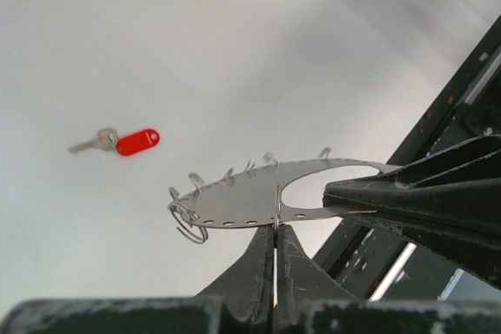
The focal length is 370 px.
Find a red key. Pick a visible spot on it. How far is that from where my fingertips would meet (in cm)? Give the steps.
Where the fingertips would meet: pixel (276, 231), depth ≈ 14.9 cm
Red key: pixel (139, 141), depth ≈ 41.4 cm
Ahead = object depth − fingertip depth = 41.4 − 14.9 = 26.5 cm
Right of the fingertips ≈ -15.6 cm
Down from the fingertips ≈ -6.8 cm
Total distance = √(ahead² + right² + down²) = √(26.5² + (-15.6)² + (-6.8)²) = 31.5 cm
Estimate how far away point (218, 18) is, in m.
0.46
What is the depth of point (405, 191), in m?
0.14
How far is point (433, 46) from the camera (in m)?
0.52
